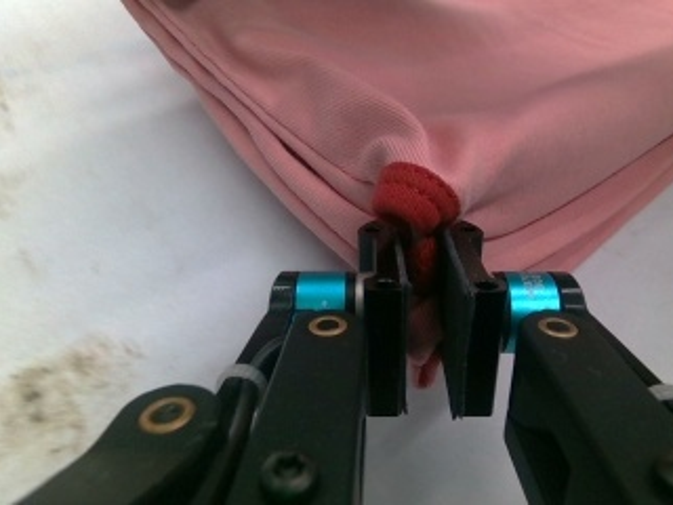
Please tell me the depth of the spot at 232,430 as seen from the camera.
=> It's roughly 6.2 centimeters from the lens.
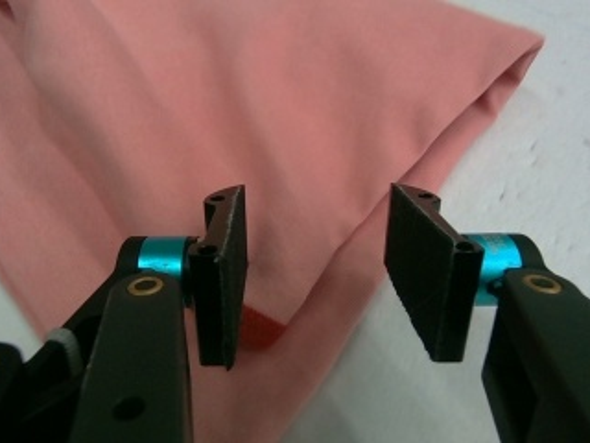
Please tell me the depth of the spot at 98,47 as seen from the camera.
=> It's roughly 15.7 centimeters from the lens.
